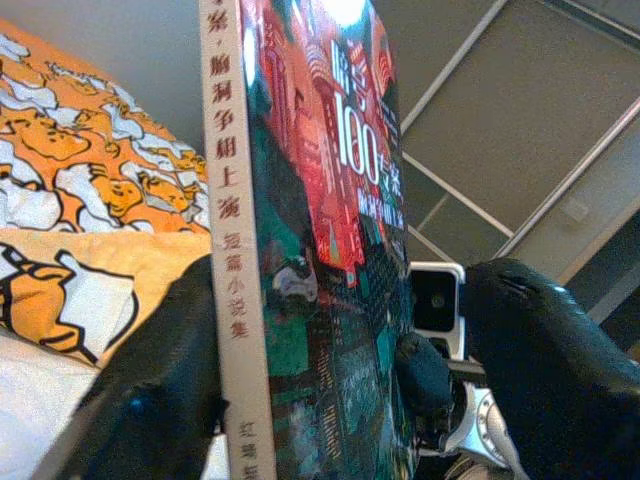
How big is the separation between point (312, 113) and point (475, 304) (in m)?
0.059

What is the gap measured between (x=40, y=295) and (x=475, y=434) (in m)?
0.389

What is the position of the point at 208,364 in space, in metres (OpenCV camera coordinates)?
(-0.019, 0.020, 0.066)

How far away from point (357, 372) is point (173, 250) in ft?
1.766

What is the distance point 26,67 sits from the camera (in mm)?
869

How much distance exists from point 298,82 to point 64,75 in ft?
3.687

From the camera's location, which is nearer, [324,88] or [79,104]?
[324,88]

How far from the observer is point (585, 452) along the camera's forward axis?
0.201 ft

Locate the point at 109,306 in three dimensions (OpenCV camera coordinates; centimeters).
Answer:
(-23.5, 7.0, 44.8)

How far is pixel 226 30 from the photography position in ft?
0.235

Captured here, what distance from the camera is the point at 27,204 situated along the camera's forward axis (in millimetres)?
520

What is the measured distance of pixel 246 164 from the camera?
0.227 feet

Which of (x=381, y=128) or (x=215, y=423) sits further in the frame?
(x=381, y=128)

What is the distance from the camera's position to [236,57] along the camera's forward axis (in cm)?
7.0

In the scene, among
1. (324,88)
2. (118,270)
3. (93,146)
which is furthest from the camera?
(93,146)

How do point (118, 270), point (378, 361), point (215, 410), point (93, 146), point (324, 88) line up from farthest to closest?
point (93, 146) > point (118, 270) > point (378, 361) > point (324, 88) > point (215, 410)

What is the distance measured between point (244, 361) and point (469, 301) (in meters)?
0.056

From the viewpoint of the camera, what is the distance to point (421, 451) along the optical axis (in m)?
0.220

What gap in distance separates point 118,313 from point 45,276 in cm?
8.3

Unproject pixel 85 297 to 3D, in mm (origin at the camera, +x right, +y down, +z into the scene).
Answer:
(-253, 58, 433)

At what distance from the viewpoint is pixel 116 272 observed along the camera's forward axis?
1.620 feet

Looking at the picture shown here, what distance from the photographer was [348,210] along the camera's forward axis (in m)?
0.124

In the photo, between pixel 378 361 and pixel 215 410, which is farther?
pixel 378 361
